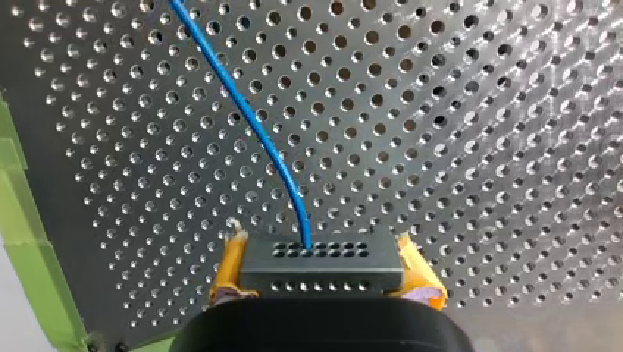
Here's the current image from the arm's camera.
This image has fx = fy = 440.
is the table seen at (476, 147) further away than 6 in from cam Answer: yes
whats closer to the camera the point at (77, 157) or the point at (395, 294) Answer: the point at (395, 294)
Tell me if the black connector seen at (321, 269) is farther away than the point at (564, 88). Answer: no
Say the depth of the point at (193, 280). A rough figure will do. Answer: 15 in
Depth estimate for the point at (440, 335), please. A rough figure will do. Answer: 3 in
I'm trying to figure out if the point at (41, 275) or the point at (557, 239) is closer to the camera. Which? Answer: the point at (557, 239)
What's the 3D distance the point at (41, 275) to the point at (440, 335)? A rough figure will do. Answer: 16 in
